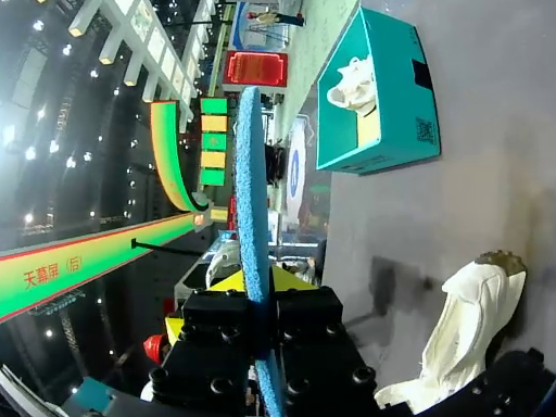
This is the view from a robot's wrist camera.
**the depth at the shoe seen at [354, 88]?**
18.8 in.

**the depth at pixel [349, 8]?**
81.7 in.

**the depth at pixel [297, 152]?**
214.4 in.

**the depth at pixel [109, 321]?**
210.4 in.

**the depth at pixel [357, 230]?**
26.9 in.

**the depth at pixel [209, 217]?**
334.7 in.

